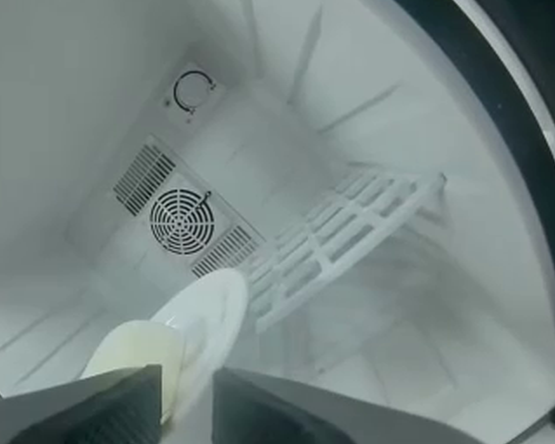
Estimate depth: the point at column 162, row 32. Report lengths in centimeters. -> about 19.8 cm
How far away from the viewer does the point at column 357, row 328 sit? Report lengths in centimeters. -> about 31.7 cm
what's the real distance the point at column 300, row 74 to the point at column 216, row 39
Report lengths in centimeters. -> about 11.7 cm
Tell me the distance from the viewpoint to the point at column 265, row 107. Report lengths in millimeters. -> about 270 mm
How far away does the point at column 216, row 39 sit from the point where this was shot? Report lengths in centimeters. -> about 21.7 cm
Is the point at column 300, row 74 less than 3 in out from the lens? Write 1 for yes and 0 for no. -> 0
